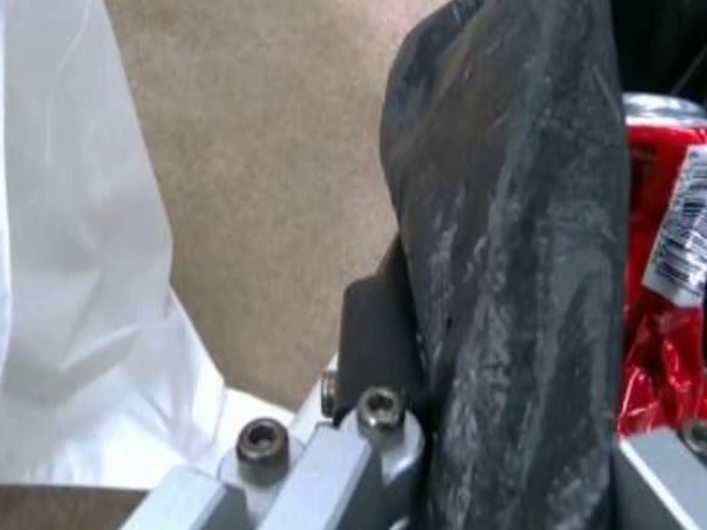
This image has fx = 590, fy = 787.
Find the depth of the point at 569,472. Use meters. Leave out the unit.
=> 0.079
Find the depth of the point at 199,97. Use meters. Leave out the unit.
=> 0.635
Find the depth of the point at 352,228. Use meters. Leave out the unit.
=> 0.607
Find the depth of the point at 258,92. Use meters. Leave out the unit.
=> 0.660
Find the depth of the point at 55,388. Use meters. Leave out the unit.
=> 0.340
